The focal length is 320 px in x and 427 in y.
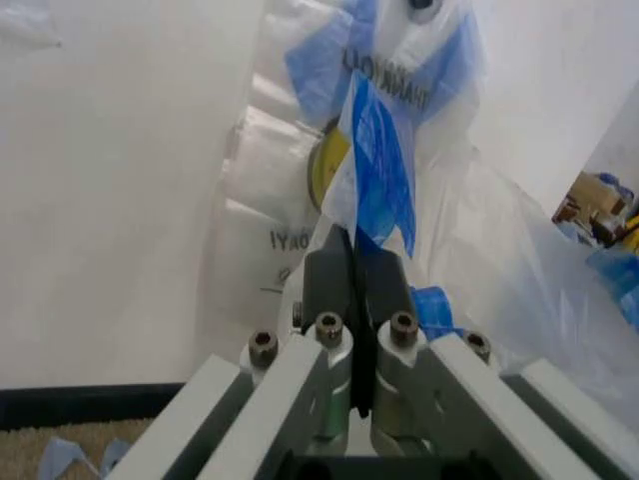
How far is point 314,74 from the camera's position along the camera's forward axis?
1.072 ft

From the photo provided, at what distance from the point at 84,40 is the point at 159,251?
0.567 feet

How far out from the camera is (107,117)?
0.30m

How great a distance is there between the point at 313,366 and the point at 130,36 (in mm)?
309

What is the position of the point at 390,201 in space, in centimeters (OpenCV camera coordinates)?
(2.9, -1.2, 13.0)

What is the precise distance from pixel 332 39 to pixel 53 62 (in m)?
0.25

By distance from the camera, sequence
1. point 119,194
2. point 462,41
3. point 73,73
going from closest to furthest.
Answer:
point 73,73 < point 119,194 < point 462,41

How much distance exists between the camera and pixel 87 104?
0.29 meters

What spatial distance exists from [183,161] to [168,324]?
0.576 ft

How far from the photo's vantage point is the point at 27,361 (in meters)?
0.38

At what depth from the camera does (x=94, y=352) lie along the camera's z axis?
1.319 feet

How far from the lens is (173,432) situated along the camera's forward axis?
0.200 ft

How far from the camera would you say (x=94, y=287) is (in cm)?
36.5

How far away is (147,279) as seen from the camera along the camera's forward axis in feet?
1.26

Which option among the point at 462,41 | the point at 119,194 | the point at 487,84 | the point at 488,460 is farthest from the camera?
the point at 487,84

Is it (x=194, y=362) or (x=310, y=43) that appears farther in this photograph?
(x=194, y=362)

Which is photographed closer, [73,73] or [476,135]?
[73,73]

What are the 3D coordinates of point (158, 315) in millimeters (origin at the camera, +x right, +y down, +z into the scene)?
(-207, 71, 412)

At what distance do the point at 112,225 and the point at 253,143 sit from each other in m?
0.17

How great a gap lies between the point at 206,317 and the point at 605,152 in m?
4.74

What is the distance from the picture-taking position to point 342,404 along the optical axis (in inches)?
3.44

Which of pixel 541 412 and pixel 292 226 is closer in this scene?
pixel 541 412

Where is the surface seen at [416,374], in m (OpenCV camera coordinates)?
(0.024, 0.024, 0.078)
